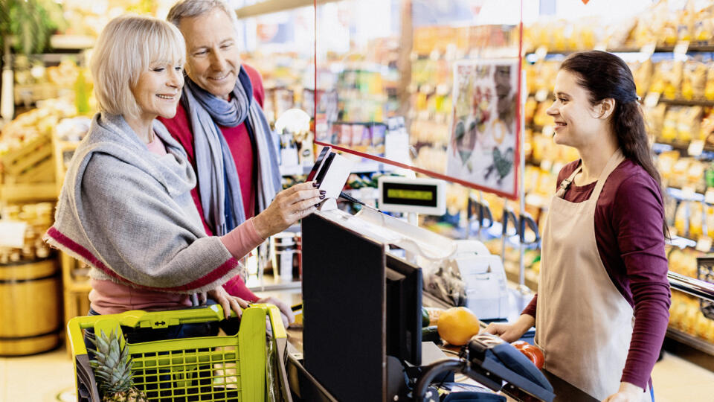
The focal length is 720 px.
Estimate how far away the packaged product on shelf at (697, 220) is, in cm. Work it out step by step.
Opposite edges: (696, 202), (696, 238)
Physical size ≈ 24.7 cm
Apparent size = 238 − 202 = 36 px
Distance from the camera = focal length × physical size / apparent size = 720 × 24.7 / 36 = 494.0 cm
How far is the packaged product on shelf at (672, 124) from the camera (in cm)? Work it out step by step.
Opposite edges: (673, 106), (667, 142)
Physical size ≈ 26.2 cm
Apparent size = √((673 − 667)² + (142 − 106)²) = 36 px
Distance from the camera = focal length × physical size / apparent size = 720 × 26.2 / 36 = 524.0 cm
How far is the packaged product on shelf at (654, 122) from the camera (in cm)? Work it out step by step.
Opposite edges: (659, 103), (651, 138)
Physical size ≈ 25.9 cm
Apparent size = √((659 − 651)² + (138 − 103)²) = 36 px
Distance from the camera = focal length × physical size / apparent size = 720 × 25.9 / 36 = 518.0 cm
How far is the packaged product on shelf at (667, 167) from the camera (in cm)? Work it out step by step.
Opposite edges: (675, 150), (666, 185)
Physical size ≈ 25.9 cm
Apparent size = √((675 − 666)² + (185 − 150)²) = 36 px
Distance from the camera = focal length × physical size / apparent size = 720 × 25.9 / 36 = 518.0 cm
